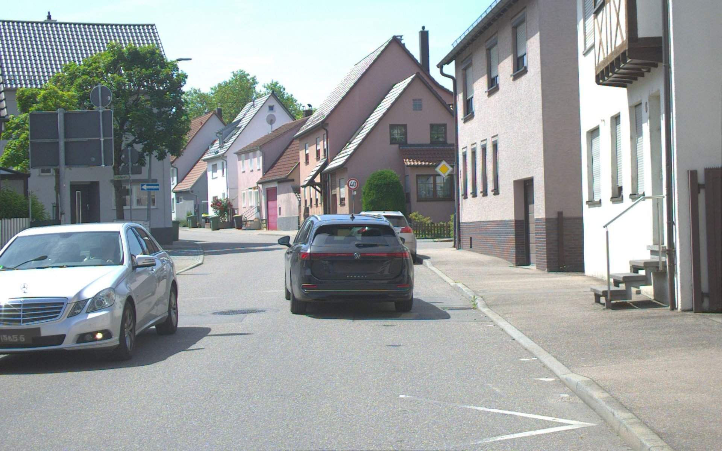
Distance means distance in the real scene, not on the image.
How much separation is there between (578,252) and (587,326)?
1343cm

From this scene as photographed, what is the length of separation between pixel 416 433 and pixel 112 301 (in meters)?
5.49

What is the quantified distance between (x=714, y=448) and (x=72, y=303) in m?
7.87

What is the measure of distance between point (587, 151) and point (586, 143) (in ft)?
0.63

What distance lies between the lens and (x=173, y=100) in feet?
166

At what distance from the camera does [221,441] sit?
8630 millimetres

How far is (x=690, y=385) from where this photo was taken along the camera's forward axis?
1016 cm

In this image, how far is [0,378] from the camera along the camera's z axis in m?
12.9

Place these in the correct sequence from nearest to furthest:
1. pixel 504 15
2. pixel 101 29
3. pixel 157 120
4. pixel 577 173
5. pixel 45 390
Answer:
pixel 45 390
pixel 577 173
pixel 504 15
pixel 157 120
pixel 101 29

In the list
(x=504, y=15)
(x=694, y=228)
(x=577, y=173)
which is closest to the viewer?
(x=694, y=228)

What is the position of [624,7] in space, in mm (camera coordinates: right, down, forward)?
(3779, -3015, 18293)

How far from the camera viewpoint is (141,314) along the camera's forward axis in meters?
13.7

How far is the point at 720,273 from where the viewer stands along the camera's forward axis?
16.6 metres

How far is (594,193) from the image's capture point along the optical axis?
95.1ft

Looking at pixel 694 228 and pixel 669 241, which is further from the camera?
pixel 669 241

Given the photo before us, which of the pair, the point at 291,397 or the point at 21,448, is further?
the point at 291,397

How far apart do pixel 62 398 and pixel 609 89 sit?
1494 cm

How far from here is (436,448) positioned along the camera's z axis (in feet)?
27.1

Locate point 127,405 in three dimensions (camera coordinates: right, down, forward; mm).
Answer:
(-1857, 1473, 10346)

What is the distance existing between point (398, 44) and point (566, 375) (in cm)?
5993

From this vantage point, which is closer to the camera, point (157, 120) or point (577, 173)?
point (577, 173)

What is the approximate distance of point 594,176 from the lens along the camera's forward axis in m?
29.0

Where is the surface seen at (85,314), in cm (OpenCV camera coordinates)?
(-280, 96, 1321)
